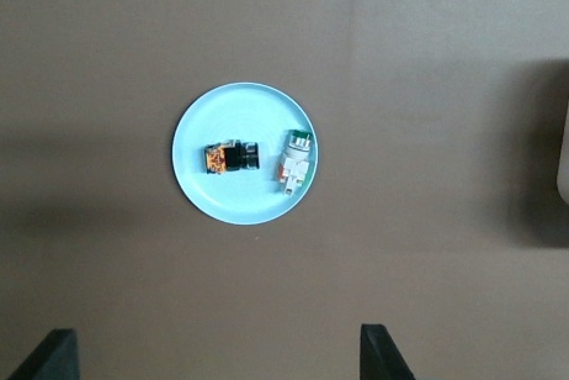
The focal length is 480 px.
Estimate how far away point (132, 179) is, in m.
0.632
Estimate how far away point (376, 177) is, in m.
0.634
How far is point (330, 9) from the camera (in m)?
0.587
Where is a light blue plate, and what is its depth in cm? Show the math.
Position in the image: (250, 112)
Endpoints: (173, 153), (317, 153)
Size in pixels = 317 - 173 = 144 px
Actual size ≈ 18.4 cm
Depth = focal length · actual size / size in pixels = 480 · 18.4 / 144 = 61.3 cm
